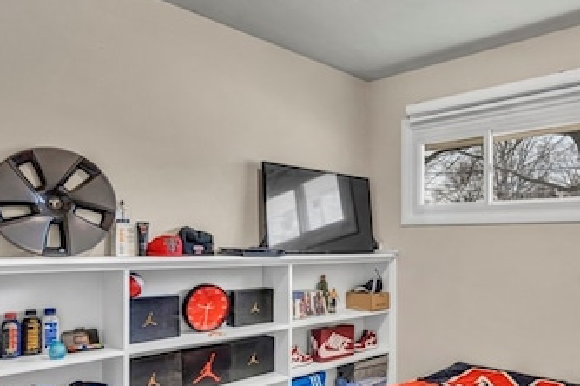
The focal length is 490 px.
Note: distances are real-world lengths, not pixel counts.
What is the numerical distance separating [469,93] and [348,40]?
2.93ft

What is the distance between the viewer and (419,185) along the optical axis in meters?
3.62

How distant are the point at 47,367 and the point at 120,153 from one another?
1118 millimetres

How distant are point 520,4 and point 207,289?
2419 mm

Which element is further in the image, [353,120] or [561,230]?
[353,120]

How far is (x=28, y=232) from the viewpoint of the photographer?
247 cm

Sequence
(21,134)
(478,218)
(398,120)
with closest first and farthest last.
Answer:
(21,134) < (478,218) < (398,120)

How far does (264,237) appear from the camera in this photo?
10.7ft

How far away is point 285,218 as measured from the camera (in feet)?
11.0

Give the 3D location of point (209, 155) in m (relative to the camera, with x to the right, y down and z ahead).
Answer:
(-0.46, -0.21, 3.17)

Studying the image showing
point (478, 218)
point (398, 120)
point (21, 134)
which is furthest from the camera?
point (398, 120)

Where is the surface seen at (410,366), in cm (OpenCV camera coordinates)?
(93, 132, 353)

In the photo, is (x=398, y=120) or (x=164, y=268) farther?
(x=398, y=120)

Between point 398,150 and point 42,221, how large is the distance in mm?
2387

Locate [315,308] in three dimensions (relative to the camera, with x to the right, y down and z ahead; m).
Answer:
(0.20, 0.83, 3.45)

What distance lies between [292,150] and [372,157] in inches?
30.4

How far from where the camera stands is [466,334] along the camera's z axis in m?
3.18

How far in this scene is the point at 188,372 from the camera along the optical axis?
2801 millimetres

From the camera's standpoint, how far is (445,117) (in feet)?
11.4

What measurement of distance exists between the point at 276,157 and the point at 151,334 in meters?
1.40

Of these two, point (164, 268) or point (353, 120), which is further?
point (353, 120)

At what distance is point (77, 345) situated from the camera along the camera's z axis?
8.36ft

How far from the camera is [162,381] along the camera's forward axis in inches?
106
